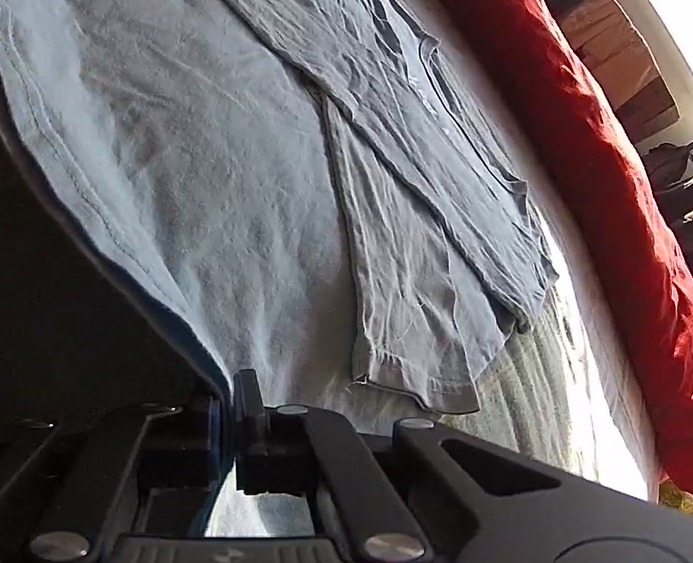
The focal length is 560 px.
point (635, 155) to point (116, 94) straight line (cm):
106
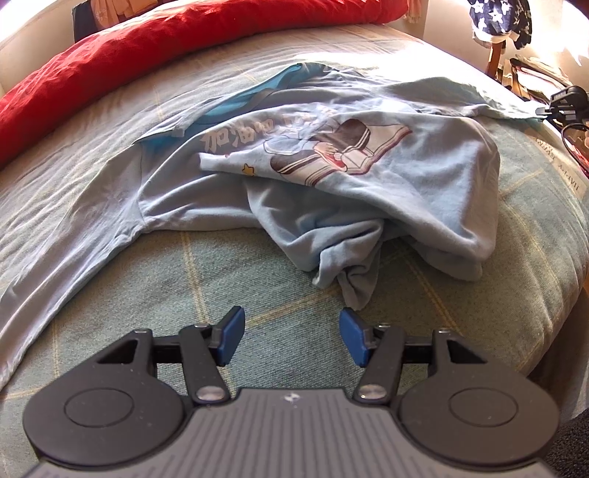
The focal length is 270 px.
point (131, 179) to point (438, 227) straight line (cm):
29
